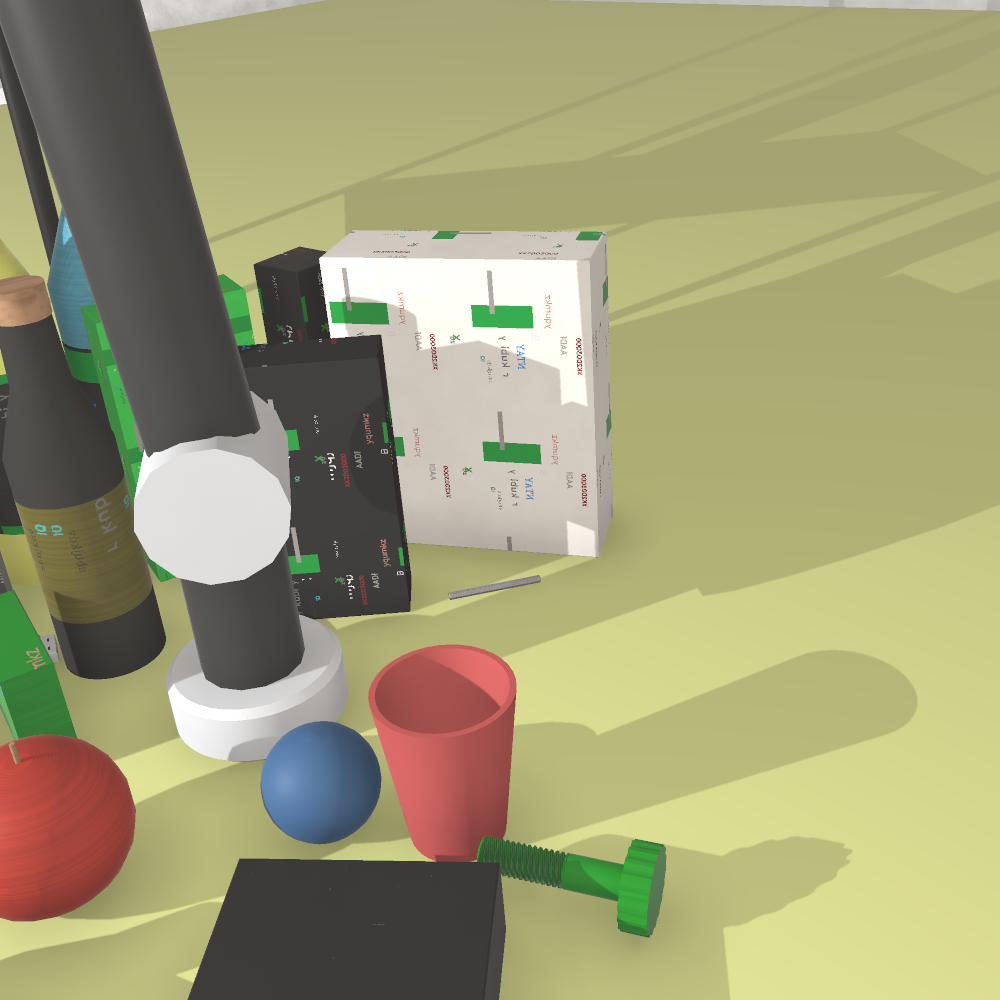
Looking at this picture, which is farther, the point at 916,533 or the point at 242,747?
the point at 916,533

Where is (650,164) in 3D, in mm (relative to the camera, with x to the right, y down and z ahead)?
(216, -481, 1673)

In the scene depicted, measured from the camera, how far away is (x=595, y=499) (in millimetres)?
743

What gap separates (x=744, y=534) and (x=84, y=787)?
44.9 centimetres

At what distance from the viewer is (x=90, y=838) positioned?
1.650ft

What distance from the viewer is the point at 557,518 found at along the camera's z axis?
758mm

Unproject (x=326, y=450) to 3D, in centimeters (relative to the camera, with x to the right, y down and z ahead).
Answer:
(-9.9, -2.8, 66.8)

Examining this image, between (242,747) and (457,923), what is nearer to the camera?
(457,923)

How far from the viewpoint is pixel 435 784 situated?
1.674ft

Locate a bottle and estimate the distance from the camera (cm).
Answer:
(73,498), 63.0 cm

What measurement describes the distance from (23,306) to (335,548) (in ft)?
0.721

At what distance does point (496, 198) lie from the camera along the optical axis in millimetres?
1568

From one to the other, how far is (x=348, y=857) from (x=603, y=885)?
0.419 ft

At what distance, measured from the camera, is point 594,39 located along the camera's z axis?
2.761m

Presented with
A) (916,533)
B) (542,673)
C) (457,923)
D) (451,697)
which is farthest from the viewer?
(916,533)

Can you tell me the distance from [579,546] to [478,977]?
0.364 meters

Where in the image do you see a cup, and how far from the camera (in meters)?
[452,766], 0.503 meters

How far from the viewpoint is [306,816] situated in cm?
52.9

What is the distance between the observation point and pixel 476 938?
0.453 meters
